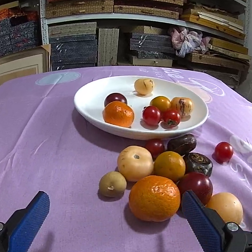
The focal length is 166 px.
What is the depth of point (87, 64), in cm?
125.3
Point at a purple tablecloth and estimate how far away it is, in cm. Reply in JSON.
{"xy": [13, 151], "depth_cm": 23.7}
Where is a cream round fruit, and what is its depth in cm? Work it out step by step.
Pixel: (134, 163)
Edges: (118, 171), (151, 154)
Size in the image = sqrt((151 - 118)**2 + (171 - 154)**2) = 37 px
Real size ~ 4.3 cm
Depth = focal length * real size / size in the image = 166 * 4.3 / 37 = 19.3 cm
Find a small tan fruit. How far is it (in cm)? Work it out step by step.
Pixel: (112, 184)
Edges: (99, 184), (126, 185)
Size in the image = sqrt((126 - 99)**2 + (185 - 184)**2) = 27 px
Real size ~ 2.9 cm
Depth = focal length * real size / size in the image = 166 * 2.9 / 27 = 17.8 cm
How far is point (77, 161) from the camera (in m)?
0.22
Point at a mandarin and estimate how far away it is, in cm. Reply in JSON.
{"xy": [118, 114], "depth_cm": 23.0}
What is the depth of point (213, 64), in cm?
112.4
